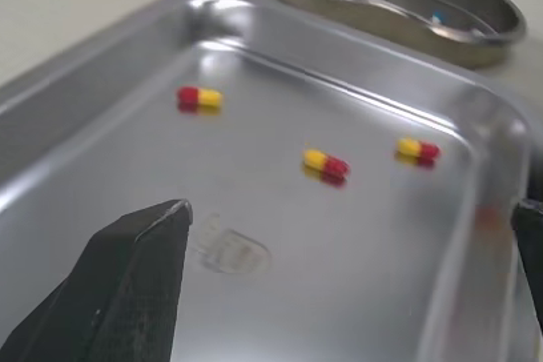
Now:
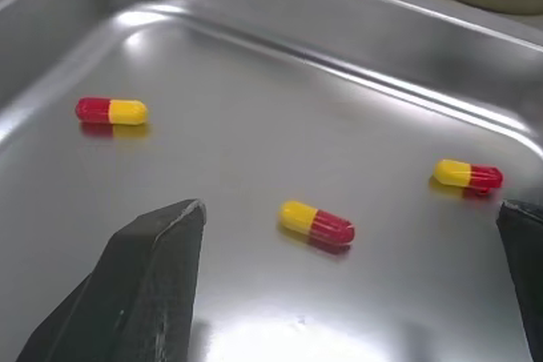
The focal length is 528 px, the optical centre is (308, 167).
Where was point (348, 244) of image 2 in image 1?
[345, 177]
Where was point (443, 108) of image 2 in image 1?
[404, 113]
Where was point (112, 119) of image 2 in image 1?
[200, 100]
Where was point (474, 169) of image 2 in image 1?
[422, 145]
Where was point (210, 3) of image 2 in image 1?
[258, 41]
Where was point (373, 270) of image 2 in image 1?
[359, 189]
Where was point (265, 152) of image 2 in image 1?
[294, 127]
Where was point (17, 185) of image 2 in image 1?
[149, 130]
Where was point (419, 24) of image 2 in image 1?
[391, 61]
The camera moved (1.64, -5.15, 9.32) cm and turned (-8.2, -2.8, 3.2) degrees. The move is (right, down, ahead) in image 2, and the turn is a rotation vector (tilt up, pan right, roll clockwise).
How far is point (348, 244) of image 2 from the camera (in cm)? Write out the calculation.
Same point in image 1: (345, 177)
Lens distortion: small
Corrected for the turn = (345, 177) rotated by (8.2, 2.8, -3.2) degrees = (370, 98)
Shift in y = 98 - 244 = -146 px
Pixels from centre = 98 - 167 = -69 px
Depth = (focal length * move down - pixels from centre * move ahead) / shift = (528 * (-5.15) - (-69) * 9.32) / (-146) = (-2719.2 - (-643.08)) / (-146) = -2076.12 / (-146) = 14.2 cm
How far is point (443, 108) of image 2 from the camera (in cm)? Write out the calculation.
Same point in image 1: (404, 113)
Lens distortion: small
Corrected for the turn = (404, 113) rotated by (8.2, 2.8, -3.2) degrees = (428, 28)
Shift in y = 28 - 108 = -80 px
Pixels from centre = 28 - 167 = -139 px
Depth = (focal length * move down - pixels from centre * move ahead) / shift = (528 * (-5.15) - (-139) * 9.32) / (-80) = (-2719.2 - (-1295.48)) / (-80) = -1423.72 / (-80) = 17.8 cm
